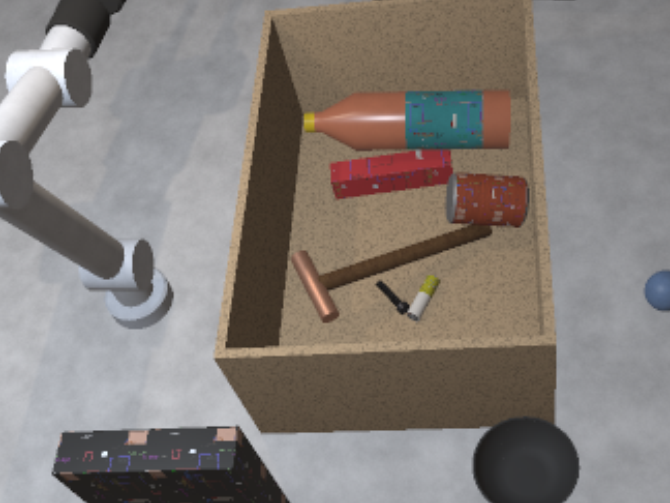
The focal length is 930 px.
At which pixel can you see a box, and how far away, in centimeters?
(180,489), 99.6 centimeters

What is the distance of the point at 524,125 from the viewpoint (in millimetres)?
1502

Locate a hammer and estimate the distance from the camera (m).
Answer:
(375, 265), 1.317 m

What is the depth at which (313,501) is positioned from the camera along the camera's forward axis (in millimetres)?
1205

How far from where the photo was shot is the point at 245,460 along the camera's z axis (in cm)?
98.0

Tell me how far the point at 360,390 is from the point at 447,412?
0.126 m

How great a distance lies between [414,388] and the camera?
1.134 m

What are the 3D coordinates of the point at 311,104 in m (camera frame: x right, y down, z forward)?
(-0.039, -0.246, 1.584)

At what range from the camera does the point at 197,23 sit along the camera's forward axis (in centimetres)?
180.1

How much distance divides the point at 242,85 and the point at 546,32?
1.775ft

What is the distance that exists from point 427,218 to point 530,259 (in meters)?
0.177

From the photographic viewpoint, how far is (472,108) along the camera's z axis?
1376 mm

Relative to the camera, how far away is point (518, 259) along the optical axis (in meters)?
1.356

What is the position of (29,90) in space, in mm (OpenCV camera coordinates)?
(-371, -195, 1165)

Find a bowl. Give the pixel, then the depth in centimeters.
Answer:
(526, 466), 117.1 centimeters

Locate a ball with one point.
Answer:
(666, 290)

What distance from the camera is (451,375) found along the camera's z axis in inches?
43.34

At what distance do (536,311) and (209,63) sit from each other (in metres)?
0.795
